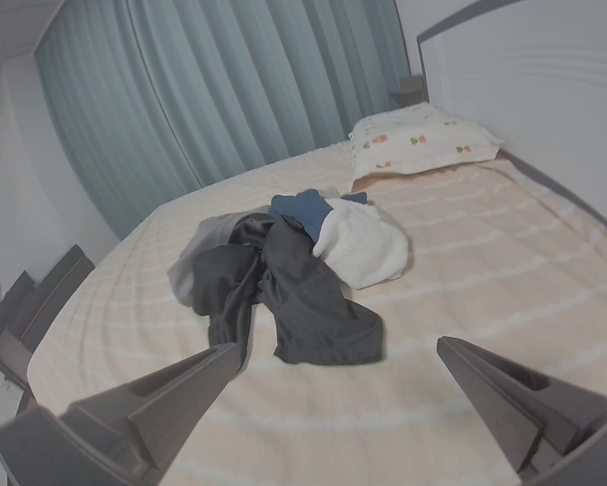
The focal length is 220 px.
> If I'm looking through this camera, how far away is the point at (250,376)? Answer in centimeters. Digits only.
26.8
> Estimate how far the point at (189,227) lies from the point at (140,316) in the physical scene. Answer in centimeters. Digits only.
44.3
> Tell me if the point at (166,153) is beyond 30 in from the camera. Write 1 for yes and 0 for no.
1
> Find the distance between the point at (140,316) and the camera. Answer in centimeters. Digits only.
47.5
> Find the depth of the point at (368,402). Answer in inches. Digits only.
7.6
